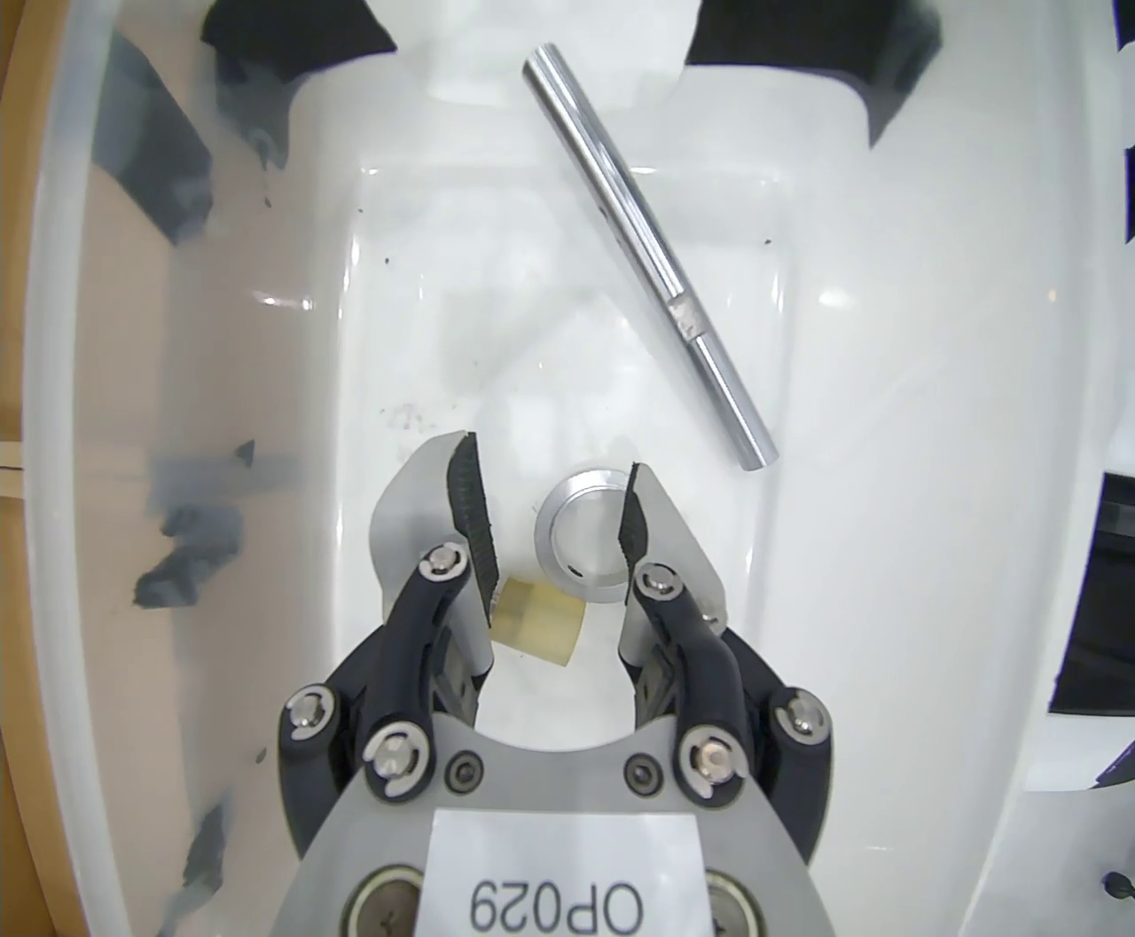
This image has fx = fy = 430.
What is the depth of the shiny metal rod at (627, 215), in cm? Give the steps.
True span ≈ 16.3 cm
Endpoints: (535, 50), (767, 465)
Span in the image = sqrt((767 - 535)^2 + (465 - 50)^2) = 475 px
Distance = focal length * true span / span in the image = 430 * 16.3 / 475 = 14.8 cm
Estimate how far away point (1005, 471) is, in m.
0.16
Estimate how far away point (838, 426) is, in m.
0.16
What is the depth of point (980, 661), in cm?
16.2
